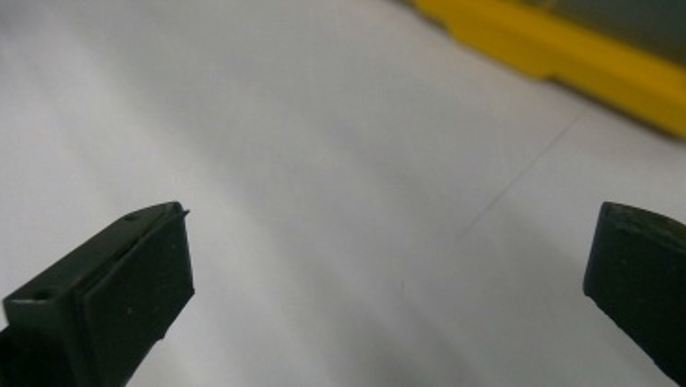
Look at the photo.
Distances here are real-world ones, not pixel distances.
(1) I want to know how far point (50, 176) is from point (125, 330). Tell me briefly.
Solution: Straight-line distance, point (50, 176) to point (125, 330): 180 mm.
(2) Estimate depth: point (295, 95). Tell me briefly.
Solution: The camera depth at point (295, 95) is 215 mm.
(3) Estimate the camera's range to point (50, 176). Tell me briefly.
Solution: The z-distance from the camera to point (50, 176) is 206 mm.
